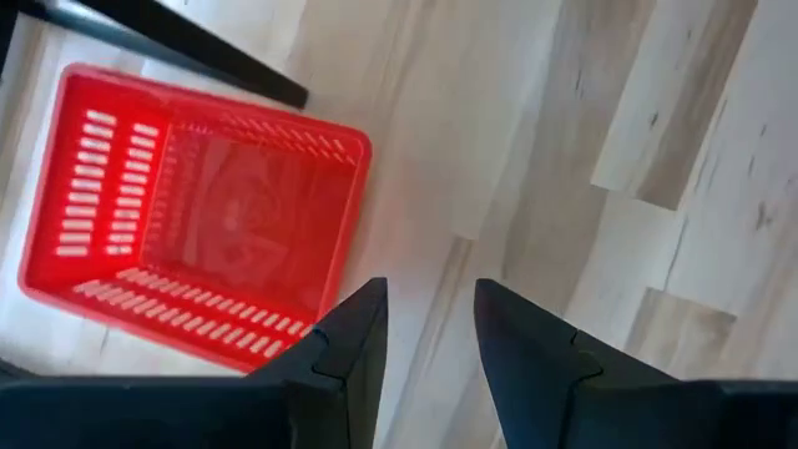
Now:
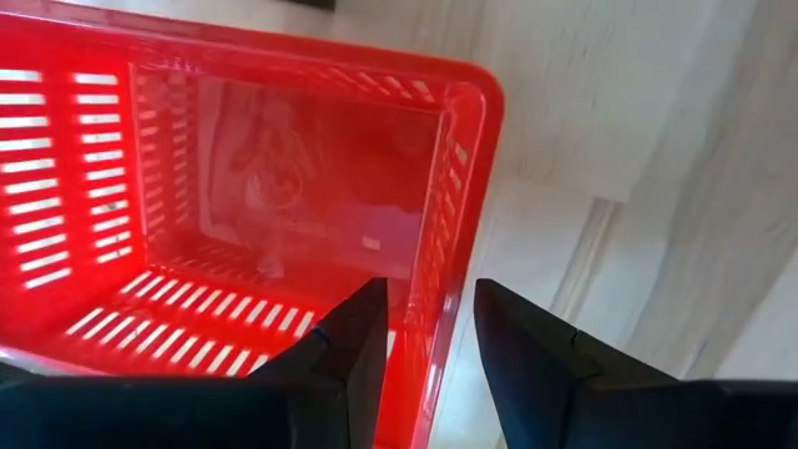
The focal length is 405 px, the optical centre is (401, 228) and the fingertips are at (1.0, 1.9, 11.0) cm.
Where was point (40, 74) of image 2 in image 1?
[114, 119]
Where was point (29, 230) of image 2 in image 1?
[72, 213]
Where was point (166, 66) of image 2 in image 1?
[192, 128]
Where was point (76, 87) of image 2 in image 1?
[133, 132]
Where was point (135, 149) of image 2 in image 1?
[155, 182]
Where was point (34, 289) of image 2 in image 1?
[60, 256]
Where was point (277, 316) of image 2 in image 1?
[230, 304]
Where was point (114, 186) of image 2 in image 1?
[135, 200]
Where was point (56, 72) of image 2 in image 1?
[124, 121]
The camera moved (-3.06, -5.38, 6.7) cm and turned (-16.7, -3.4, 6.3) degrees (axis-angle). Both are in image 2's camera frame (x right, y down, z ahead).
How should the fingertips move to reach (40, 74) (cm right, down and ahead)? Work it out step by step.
Same point in image 1: (114, 119)
Lens distortion: small
With the camera's turn undone = (114, 119) rotated by (16.7, 3.4, -6.3) degrees = (100, 21)
Disparity in x = 100 − 40 = 60 px
Pixels from centre = 100 − 401 = -301 px
Depth = (focal length × move right − pixels from centre × move ahead) ÷ disparity = (405 × (-3.06) − (-301) × 6.7) ÷ 60 = (-1239.3 − (-2016.7)) ÷ 60 = 777.4 ÷ 60 = 13.0 cm
Right of the camera = (x − centre x) × depth ÷ focal length = (40 − 401) × 13.0 ÷ 405 = -11.6 cm
Down from the camera = (y − centre y) × depth ÷ focal length = (74 − 228) × 13.0 ÷ 405 = -4.9 cm
Offset = (right, down, depth) − fingertips = (-11.6, -4.9, 13.0) − (1.0, 1.9, 11.0) = (-12.6, -6.8, 2.0) cm
Between the fingers? no
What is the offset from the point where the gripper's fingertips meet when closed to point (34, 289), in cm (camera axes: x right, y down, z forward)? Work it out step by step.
Same point in image 1: (60, 256)
Lens distortion: small
With the camera's turn undone = (60, 256) rotated by (16.7, 3.4, -6.3) degrees = (95, 173)
Disparity in y = 173 − 289 = -116 px
Pixels from centre = 173 − 228 = -55 px
Depth = (focal length × move down − pixels from centre × move ahead) ÷ disparity = (405 × (-5.38) − (-55) × 6.7) ÷ (-116) = (-2178.9 − (-368.5)) ÷ (-116) = -1810.4 ÷ (-116) = 15.6 cm
Right of the camera ≈ -14.4 cm
Down from the camera ≈ 2.4 cm
Offset = (right, down, depth) − fingertips = (-14.4, 2.4, 15.6) − (1.0, 1.9, 11.0) = (-15.4, 0.5, 4.6) cm
Between the fingers? no
